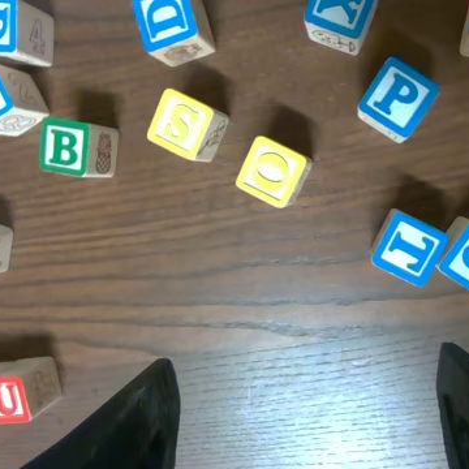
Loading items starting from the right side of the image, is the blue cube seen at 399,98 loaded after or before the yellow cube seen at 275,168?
before
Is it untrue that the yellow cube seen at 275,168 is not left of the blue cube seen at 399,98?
yes
